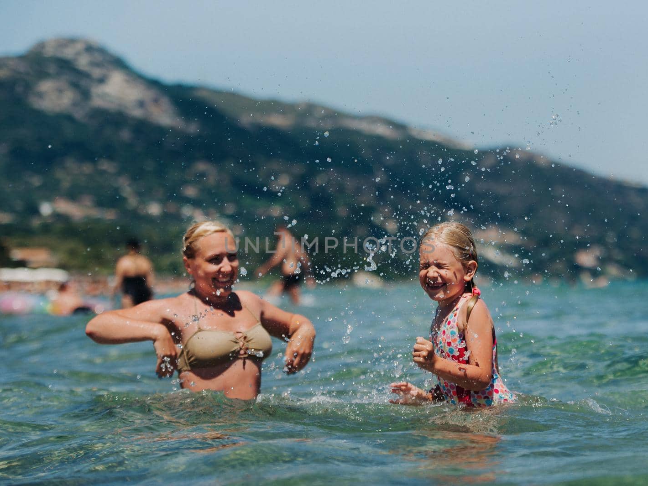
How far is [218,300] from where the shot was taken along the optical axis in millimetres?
5216

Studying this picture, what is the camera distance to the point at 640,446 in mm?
3779

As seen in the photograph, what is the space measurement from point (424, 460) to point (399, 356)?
447 centimetres

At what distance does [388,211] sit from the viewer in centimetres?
7484

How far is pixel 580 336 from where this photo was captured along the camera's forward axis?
9.22m

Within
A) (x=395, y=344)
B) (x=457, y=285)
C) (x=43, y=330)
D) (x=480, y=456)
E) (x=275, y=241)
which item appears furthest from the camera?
(x=275, y=241)

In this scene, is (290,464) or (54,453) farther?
(54,453)

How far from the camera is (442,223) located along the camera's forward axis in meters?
4.82

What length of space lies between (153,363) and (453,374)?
19.1 ft

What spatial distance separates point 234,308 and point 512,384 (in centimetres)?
289

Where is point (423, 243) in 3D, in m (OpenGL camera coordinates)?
(0.67, 0.00, -4.76)

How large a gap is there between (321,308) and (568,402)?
1457 cm

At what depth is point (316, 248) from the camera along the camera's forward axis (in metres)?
60.3

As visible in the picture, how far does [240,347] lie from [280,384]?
93.6 inches

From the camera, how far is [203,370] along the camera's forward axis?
16.7 ft

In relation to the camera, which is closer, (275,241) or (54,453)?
(54,453)

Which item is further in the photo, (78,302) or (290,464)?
(78,302)

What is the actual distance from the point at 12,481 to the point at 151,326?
132 cm

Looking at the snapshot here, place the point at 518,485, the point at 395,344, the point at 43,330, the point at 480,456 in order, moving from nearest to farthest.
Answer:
1. the point at 518,485
2. the point at 480,456
3. the point at 395,344
4. the point at 43,330

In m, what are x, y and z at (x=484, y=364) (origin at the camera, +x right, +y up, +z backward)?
(1.00, -0.76, -4.43)

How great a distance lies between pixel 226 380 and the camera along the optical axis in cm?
509

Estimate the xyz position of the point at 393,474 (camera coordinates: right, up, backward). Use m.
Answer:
(0.32, -1.08, -3.30)

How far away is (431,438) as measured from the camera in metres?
4.02
